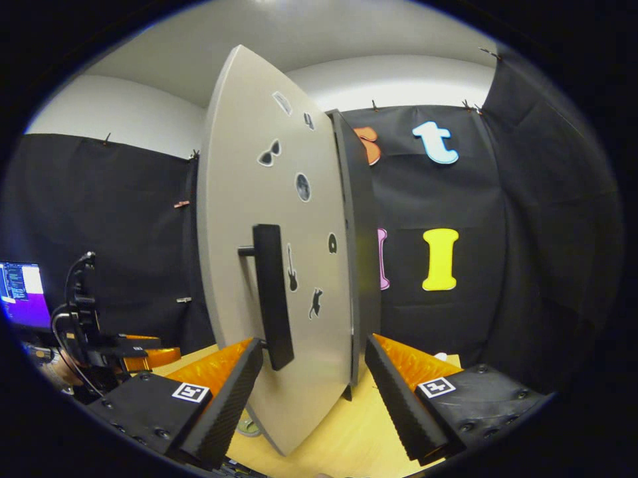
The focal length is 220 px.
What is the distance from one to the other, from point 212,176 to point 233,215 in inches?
1.45

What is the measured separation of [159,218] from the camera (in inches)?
43.55

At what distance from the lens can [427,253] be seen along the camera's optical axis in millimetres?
824

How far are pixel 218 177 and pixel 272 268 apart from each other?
8.4cm

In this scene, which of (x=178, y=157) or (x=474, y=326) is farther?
(x=178, y=157)

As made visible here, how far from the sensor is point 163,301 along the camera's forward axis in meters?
1.033

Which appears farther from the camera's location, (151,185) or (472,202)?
(151,185)

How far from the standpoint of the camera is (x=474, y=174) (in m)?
0.731

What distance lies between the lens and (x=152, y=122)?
1.122 metres

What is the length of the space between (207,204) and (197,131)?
2.169 m

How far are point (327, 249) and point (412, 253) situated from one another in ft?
2.105

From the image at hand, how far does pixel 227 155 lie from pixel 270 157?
6.7 cm

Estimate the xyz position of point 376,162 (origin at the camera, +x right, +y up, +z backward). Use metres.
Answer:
(0.263, 0.391, -0.881)

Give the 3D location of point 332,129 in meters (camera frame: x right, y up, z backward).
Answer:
(0.036, 0.304, -0.456)

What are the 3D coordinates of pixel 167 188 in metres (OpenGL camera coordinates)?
(-1.061, 0.412, -1.177)

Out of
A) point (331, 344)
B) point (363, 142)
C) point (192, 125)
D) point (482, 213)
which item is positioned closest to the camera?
point (331, 344)

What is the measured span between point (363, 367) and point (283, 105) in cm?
68.0

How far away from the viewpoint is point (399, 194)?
2.803 feet

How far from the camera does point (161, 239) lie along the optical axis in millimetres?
1107

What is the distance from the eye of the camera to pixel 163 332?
0.962 meters

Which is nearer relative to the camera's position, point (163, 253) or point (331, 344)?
point (331, 344)

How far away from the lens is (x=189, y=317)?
3.795 feet

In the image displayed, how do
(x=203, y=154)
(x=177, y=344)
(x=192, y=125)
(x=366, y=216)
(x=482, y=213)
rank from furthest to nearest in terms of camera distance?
(x=192, y=125) > (x=177, y=344) > (x=482, y=213) > (x=366, y=216) > (x=203, y=154)
